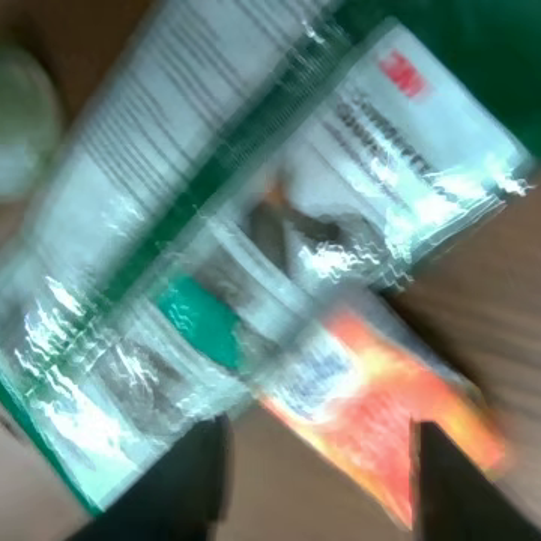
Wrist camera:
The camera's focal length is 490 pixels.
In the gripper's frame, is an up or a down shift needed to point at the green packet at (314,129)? Up.
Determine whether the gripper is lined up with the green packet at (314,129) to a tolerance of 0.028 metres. no
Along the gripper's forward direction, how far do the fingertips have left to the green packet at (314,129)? Approximately 102 millimetres.
